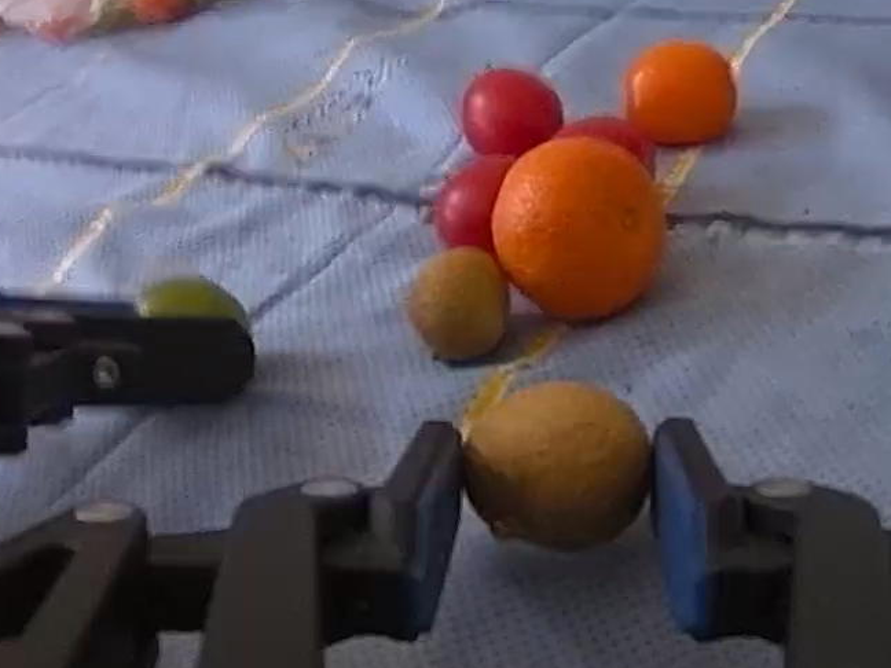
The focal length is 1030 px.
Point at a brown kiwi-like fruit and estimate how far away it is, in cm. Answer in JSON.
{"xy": [561, 452], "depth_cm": 13.6}
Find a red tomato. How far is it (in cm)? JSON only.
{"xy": [508, 112], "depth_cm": 28.7}
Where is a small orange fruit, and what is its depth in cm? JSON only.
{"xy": [576, 223], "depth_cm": 21.1}
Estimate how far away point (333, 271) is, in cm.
26.2
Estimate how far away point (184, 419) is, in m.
0.215
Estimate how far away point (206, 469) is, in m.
0.200
